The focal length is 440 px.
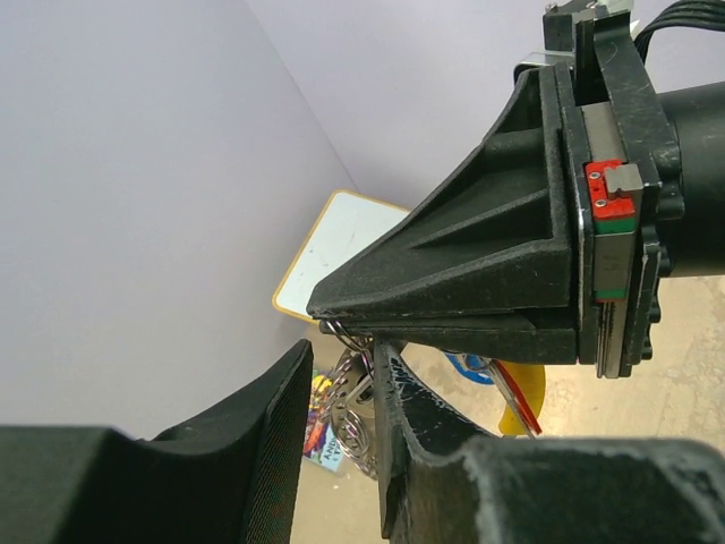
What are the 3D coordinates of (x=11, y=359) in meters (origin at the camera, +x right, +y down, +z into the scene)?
(-0.419, 0.099, 0.512)

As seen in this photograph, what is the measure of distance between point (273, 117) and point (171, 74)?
0.187m

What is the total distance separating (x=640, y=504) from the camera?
1.19 inches

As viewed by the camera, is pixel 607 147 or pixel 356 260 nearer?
pixel 607 147

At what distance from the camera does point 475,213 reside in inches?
5.51

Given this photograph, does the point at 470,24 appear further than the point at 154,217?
No

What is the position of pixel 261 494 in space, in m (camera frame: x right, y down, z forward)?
(-0.018, 0.036, 0.072)

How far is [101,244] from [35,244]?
0.237ft

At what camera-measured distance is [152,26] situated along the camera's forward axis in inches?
24.06

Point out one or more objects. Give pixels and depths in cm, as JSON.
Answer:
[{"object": "red-headed key", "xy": [518, 397], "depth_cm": 17.2}]

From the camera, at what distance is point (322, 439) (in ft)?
2.087

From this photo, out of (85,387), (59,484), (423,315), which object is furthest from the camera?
(85,387)

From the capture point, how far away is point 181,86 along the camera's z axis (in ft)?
2.131

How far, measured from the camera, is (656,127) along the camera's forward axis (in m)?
0.102

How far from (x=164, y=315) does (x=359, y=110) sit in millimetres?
478

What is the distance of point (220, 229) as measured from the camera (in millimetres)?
713

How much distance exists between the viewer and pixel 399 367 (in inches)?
4.51

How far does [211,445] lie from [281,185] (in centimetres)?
77.6
